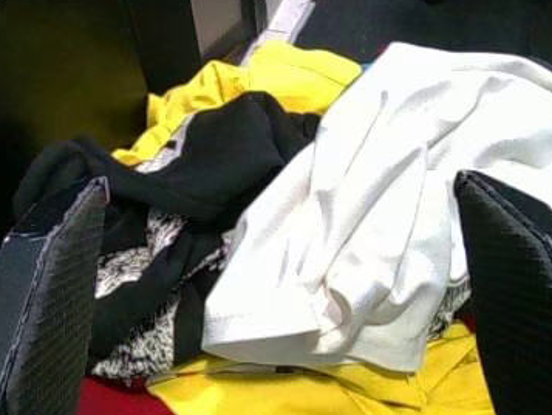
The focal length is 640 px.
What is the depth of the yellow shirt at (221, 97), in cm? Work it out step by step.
Physical span ≈ 14.9 cm
Edges: (148, 118), (352, 62)
Apparent span = √((352 - 148)² + (118 - 62)²) = 212 px
Depth = focal length × physical span / apparent span = 640 × 14.9 / 212 = 45.0 cm
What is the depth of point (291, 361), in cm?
29.0
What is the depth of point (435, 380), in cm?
31.5
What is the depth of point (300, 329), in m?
0.259
